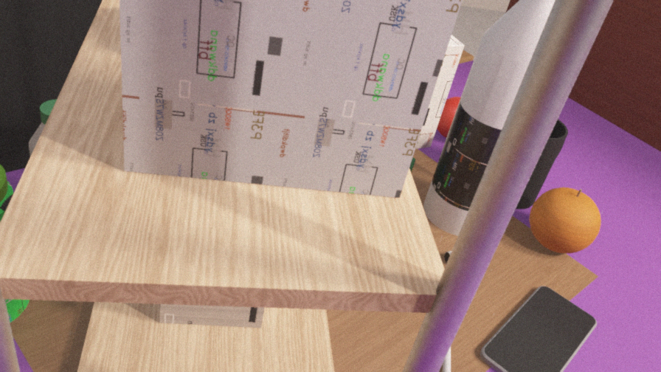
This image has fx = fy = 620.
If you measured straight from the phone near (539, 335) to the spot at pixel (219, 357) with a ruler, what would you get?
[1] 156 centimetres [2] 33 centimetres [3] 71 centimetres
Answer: [2]
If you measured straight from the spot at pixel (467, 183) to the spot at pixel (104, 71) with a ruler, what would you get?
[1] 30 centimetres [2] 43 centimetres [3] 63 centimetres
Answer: [2]
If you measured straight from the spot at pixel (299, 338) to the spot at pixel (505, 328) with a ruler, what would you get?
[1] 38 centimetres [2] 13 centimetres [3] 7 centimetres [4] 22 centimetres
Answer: [4]
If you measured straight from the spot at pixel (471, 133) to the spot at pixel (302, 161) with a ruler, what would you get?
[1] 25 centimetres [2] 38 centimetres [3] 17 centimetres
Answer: [2]
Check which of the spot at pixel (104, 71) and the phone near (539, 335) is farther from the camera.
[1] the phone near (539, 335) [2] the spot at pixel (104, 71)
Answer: [1]
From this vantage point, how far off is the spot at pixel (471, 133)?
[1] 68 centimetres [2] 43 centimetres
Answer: [1]
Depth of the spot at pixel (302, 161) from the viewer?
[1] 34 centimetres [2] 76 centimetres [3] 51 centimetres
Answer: [1]
